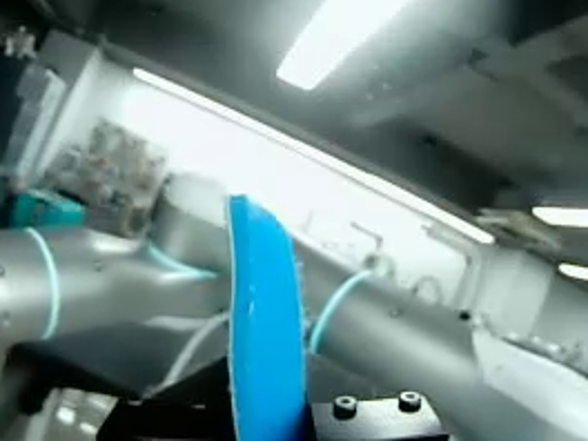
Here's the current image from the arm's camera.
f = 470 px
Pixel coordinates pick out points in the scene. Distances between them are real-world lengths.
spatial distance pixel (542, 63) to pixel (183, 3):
3.49 m
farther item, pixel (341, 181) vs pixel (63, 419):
Pixel (341, 181)
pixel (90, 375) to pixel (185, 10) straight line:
4.23 m
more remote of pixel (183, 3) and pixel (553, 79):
Pixel (183, 3)
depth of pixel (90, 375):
1.23 m
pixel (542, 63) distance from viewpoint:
2.41 m
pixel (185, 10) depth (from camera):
4.48 m
